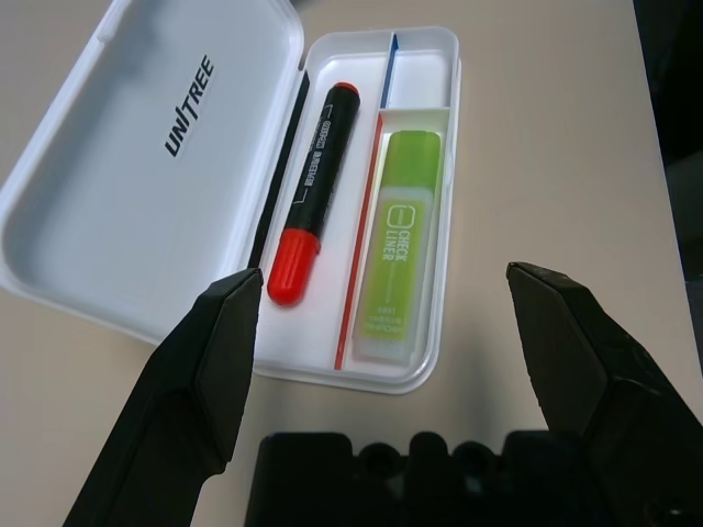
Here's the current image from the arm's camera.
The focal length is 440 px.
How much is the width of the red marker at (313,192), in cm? roughly 1.6 centimetres
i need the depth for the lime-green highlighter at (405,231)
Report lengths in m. Its depth is about 0.184 metres.
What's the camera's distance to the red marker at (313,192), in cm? The depth is 20.3 centimetres.
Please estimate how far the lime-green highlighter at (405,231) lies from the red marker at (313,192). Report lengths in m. I'd say 0.049 metres.
